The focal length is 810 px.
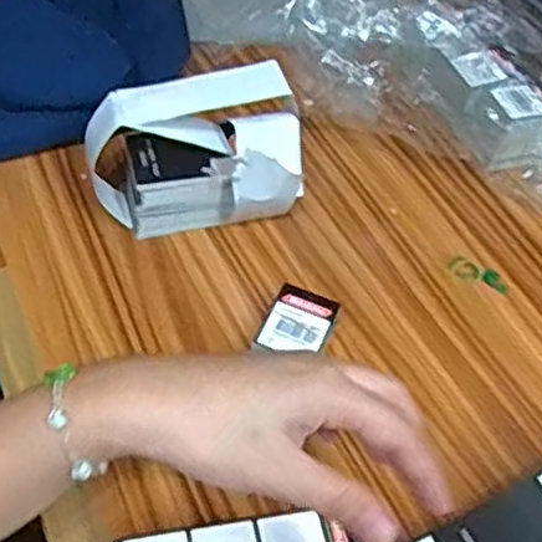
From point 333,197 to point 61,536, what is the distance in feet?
0.98

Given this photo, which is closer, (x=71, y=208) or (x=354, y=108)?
(x=71, y=208)

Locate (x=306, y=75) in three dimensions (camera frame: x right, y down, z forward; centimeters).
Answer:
(2.8, -15.6, 64.1)

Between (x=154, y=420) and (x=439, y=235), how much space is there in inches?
12.99

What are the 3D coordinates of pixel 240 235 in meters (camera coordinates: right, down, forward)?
(-0.022, -0.025, 0.566)

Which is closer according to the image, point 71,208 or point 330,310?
point 330,310

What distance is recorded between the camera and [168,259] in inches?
21.40

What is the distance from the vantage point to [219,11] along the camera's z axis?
2.192ft

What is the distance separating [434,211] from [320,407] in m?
0.30

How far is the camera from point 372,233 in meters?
0.58

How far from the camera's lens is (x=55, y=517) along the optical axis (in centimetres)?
42.4

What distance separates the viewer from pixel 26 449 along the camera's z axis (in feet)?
1.03

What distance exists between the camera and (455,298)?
1.826 feet

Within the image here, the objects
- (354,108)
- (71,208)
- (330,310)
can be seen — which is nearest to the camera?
(330,310)

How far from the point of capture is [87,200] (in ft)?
1.85

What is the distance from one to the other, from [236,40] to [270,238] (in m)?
0.20

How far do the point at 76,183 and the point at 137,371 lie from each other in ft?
0.95

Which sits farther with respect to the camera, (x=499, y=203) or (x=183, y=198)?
(x=499, y=203)

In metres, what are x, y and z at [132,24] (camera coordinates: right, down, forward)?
(-0.113, -0.201, 0.644)

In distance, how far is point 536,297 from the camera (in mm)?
561

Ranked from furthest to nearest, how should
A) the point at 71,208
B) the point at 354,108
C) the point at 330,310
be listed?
the point at 354,108 > the point at 71,208 > the point at 330,310

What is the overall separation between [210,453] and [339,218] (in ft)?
0.98

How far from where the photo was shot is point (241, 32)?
66.6 centimetres
